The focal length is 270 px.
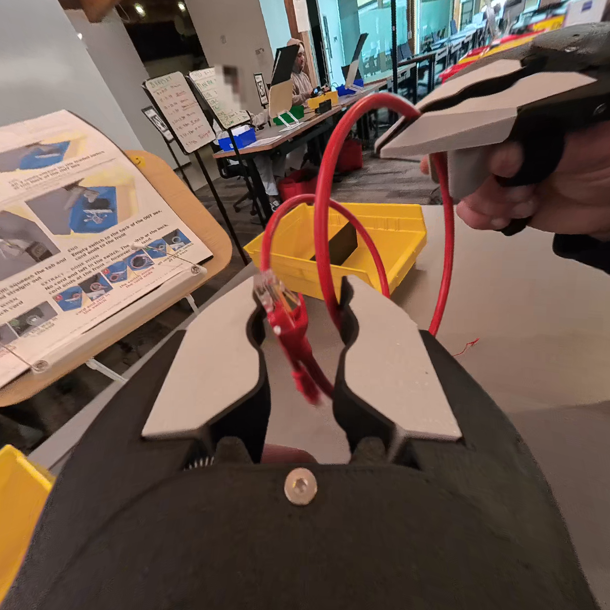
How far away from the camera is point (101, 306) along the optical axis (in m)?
0.321

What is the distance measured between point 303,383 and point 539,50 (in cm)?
23.5

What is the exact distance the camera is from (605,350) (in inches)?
12.56

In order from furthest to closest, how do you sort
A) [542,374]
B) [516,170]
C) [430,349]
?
1. [542,374]
2. [516,170]
3. [430,349]

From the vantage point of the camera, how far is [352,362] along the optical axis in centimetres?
8.0

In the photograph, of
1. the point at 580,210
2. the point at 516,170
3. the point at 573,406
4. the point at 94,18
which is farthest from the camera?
the point at 94,18

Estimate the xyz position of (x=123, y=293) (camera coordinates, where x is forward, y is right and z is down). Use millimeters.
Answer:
(332, -226, -15)

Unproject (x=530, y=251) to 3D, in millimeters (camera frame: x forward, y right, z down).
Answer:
(470, 396, -94)

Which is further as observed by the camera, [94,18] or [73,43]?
[94,18]

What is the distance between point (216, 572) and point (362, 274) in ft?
1.215

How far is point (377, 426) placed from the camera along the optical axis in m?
0.065

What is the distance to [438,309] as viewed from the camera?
0.704 feet

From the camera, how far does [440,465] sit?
2.21 inches

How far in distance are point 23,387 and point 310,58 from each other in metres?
4.948

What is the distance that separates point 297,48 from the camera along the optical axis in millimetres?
2078

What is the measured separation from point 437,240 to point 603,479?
43.6 cm

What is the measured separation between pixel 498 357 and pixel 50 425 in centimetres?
204.8

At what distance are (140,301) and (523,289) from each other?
1.793 ft

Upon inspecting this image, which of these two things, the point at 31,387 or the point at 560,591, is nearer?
the point at 560,591

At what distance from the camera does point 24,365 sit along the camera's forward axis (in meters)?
0.283

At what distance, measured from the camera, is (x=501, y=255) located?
0.483m

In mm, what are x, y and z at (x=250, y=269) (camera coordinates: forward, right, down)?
(679, -139, -91)
